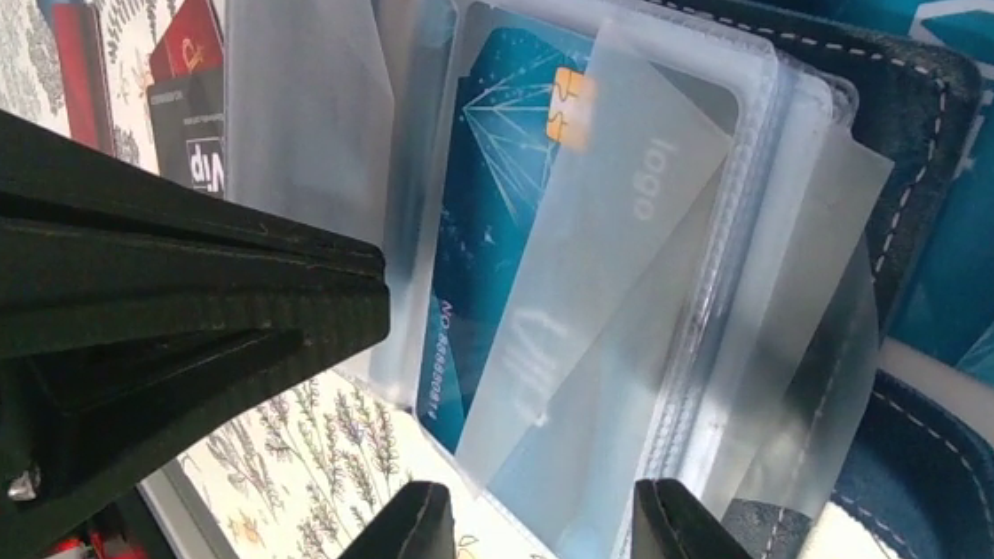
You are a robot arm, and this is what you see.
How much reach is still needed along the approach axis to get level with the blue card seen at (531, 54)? 1.8 in.
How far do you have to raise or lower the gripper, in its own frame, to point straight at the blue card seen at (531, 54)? Up by 1.9 in.
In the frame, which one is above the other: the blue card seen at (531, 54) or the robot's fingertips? The blue card seen at (531, 54).
